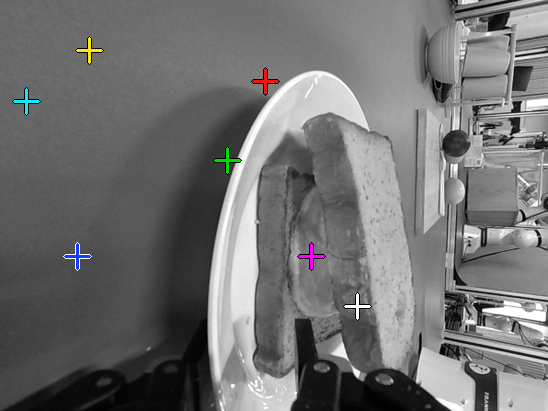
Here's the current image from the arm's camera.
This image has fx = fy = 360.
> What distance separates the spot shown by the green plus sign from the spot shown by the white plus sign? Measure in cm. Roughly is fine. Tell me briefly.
Somewhere around 9 centimeters.
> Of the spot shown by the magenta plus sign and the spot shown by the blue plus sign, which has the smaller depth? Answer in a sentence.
It's the spot shown by the blue plus sign.
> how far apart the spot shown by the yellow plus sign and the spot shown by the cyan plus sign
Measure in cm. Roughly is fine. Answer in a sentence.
My estimate is 3 centimeters.
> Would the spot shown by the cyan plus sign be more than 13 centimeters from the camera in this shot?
No
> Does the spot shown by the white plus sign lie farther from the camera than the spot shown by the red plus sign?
No
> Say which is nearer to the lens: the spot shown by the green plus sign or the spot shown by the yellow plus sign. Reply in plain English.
The spot shown by the yellow plus sign, it seems.
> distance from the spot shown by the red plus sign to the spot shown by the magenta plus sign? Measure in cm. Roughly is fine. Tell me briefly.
Looks like 10 centimeters.
